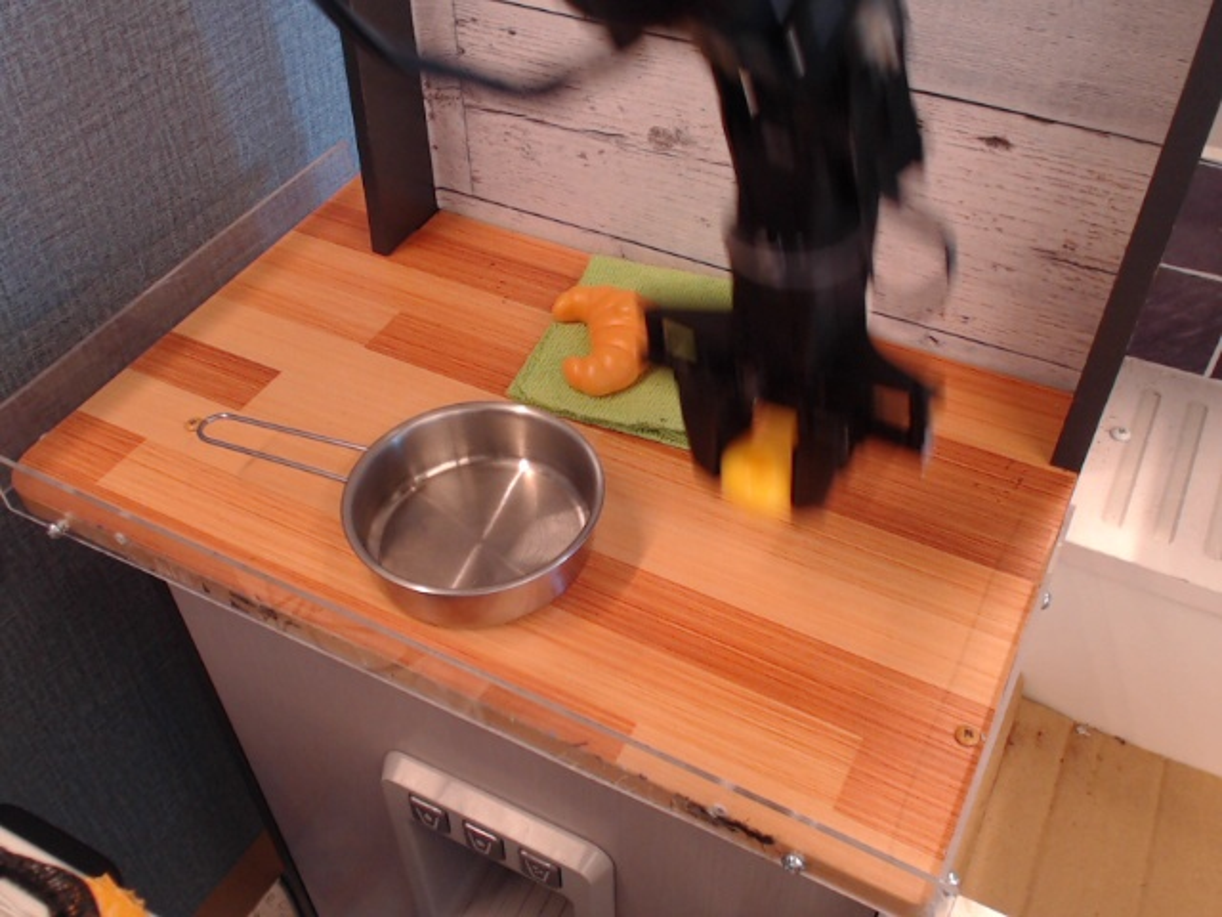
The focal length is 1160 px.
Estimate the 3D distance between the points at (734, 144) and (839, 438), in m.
0.099
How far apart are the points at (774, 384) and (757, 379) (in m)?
0.006
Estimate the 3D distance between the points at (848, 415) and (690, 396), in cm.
5.3
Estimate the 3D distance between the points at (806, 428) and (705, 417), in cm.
3.4
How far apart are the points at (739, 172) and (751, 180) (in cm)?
0.5
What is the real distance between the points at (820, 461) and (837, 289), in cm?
6.0
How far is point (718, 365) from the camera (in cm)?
38.9
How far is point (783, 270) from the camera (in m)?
0.332
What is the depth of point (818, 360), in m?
0.357
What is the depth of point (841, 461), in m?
0.374
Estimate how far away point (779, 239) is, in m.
0.331
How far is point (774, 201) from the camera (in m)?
0.324
